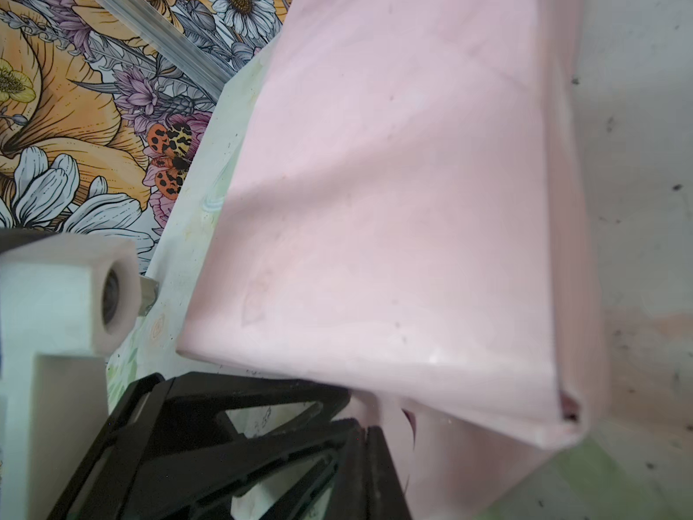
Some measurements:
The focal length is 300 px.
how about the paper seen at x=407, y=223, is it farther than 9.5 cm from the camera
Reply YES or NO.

NO

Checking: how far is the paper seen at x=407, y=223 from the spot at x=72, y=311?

approximately 9.5 cm

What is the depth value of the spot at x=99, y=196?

approximately 56.6 cm

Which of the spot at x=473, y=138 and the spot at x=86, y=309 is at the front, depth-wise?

the spot at x=473, y=138

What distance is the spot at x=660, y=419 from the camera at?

approximately 7.7 cm

